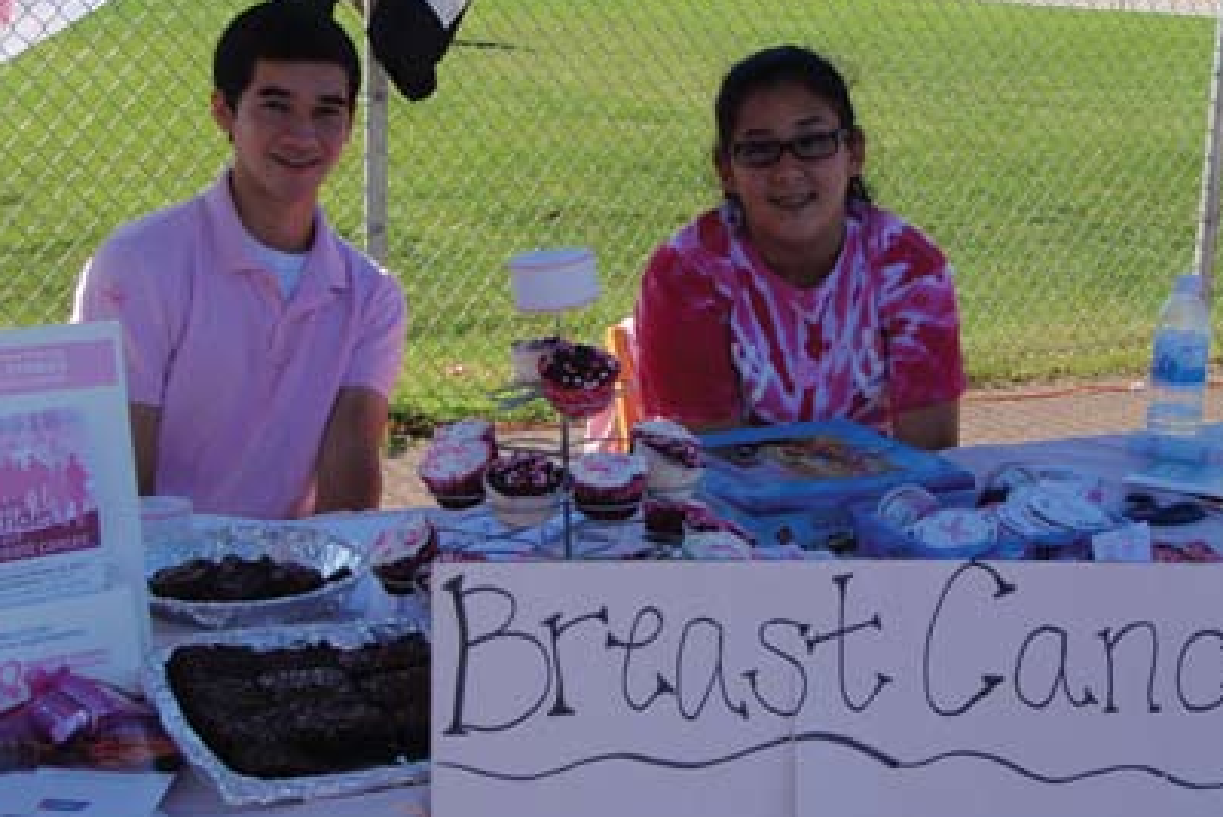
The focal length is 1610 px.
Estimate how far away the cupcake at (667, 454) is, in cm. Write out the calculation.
Edges: (668, 420), (668, 498)
True size: about 9.0 cm
Apparent size = 498 - 420 = 78 px
Distance = focal length * true size / apparent size = 1610 * 9.0 / 78 = 185.8 cm
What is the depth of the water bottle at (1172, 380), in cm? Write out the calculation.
Edges: (1183, 275), (1175, 461)
True size: about 29.2 cm
Apparent size = sqrt((1183 - 1175)^2 + (461 - 275)^2) = 186 px
Distance = focal length * true size / apparent size = 1610 * 29.2 / 186 = 252.8 cm
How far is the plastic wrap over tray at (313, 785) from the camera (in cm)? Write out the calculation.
Edges: (154, 650), (419, 632)
True size: about 22.3 cm
Apparent size = sqrt((419 - 154)^2 + (650 - 632)^2) = 266 px
Distance = focal length * true size / apparent size = 1610 * 22.3 / 266 = 135.0 cm
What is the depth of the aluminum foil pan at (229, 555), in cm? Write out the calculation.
Edges: (149, 575), (368, 575)
True size: about 25.1 cm
Apparent size = 368 - 149 = 219 px
Distance = focal length * true size / apparent size = 1610 * 25.1 / 219 = 184.5 cm
